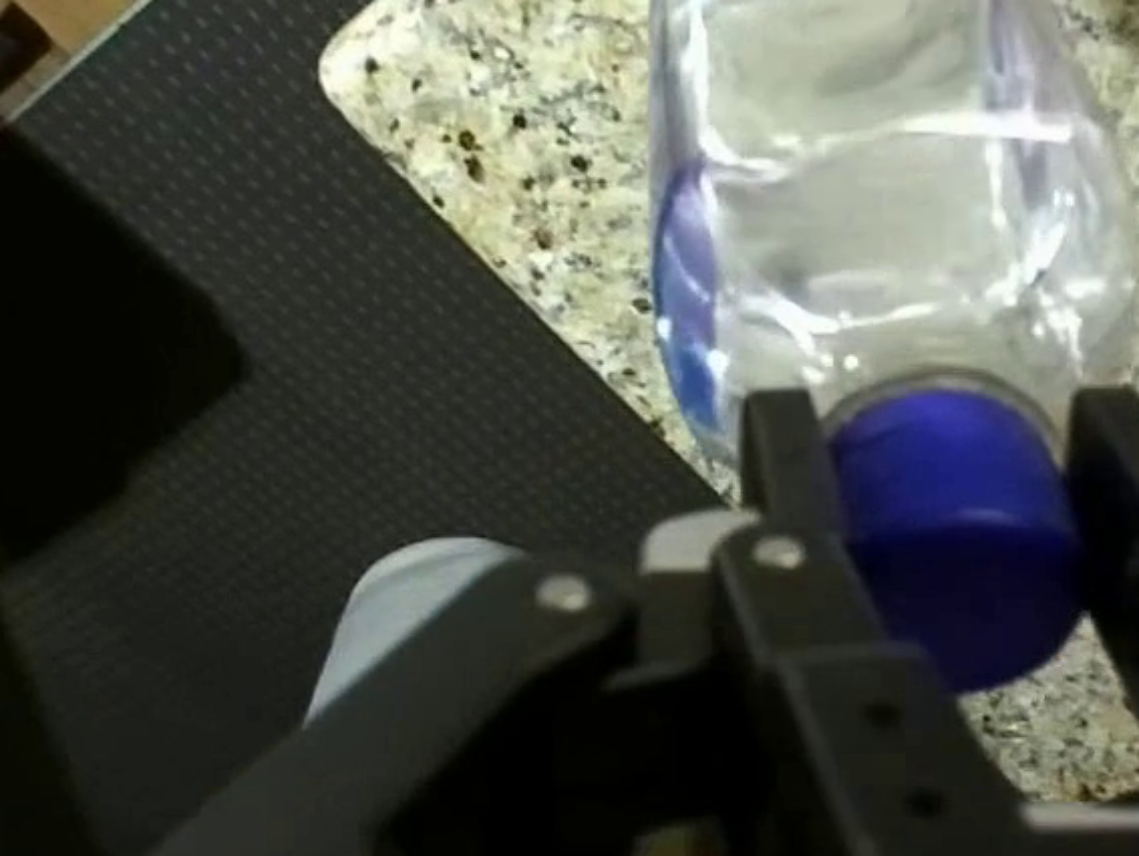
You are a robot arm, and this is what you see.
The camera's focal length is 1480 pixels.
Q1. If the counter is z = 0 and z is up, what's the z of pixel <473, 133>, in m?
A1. 0.000 m.

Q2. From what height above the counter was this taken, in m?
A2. 0.449 m.

